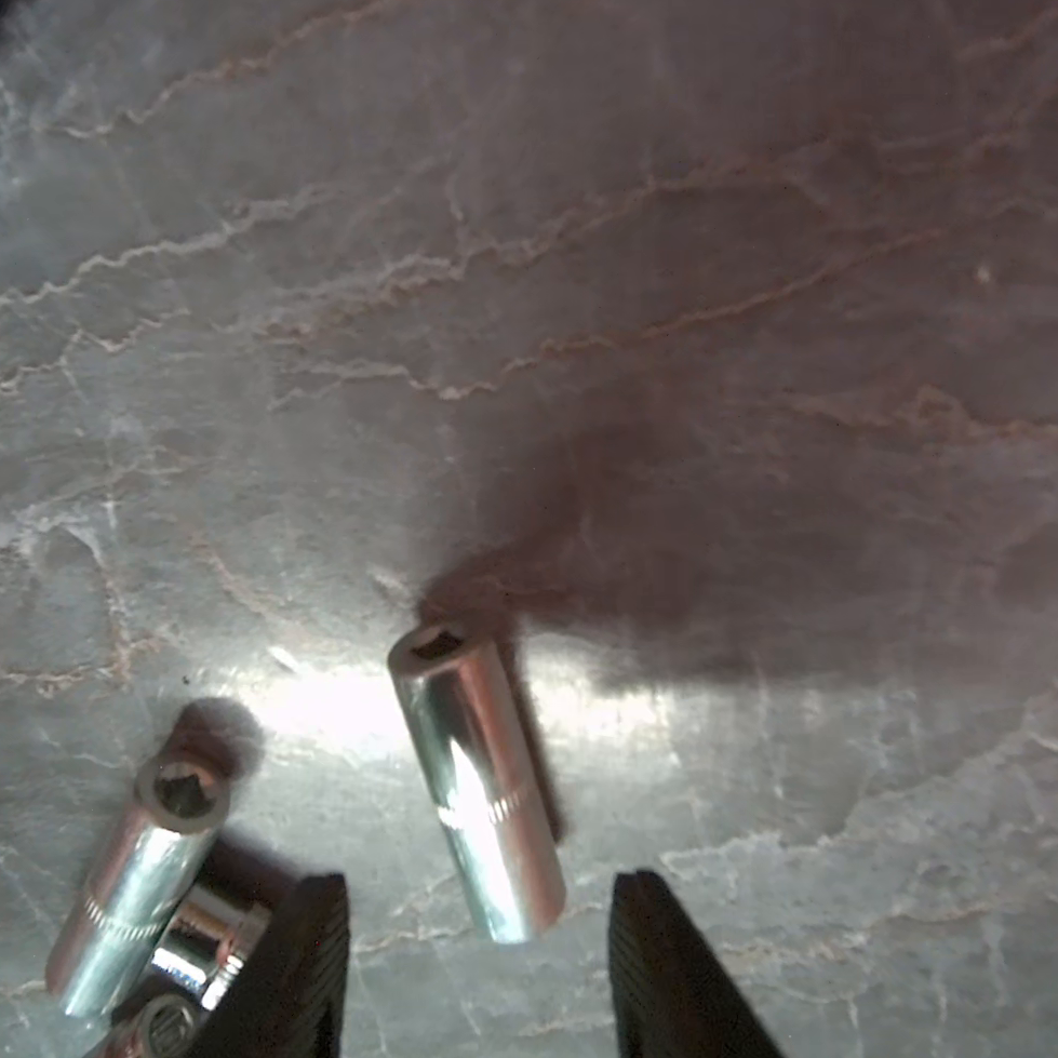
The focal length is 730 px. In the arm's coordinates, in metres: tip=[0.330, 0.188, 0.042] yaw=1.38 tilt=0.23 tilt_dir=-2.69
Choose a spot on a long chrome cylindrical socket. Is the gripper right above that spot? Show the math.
Long chrome cylindrical socket: at (455, 695)
Spot straight below the gripper: (488, 815)
Gap right in the picture ≈ -0.005 m
Gap up in the picture ≈ 0.019 m
Picture right, in the arm's axes = (cos(yaw), sin(yaw)) = (cos(1.38), sin(1.38)) = (0.190, 0.982)
Picture up, in the arm's axes = (-sin(yaw), cos(yaw)) = (-0.982, 0.190)
Move = gap right · picture right + gap up · picture up = -0.005 · (0.190, 0.982) + 0.019 · (-0.982, 0.190) = (-0.020, -0.001) m
Goal = tip + move = (0.330, 0.188) + (-0.020, -0.001) = (0.310, 0.187) m
Length of the move = √((-0.020)² + (-0.001)²) = 0.02002 m
Lined up (within 0.02 m)? 0.02002 ≥ 0.02, so no
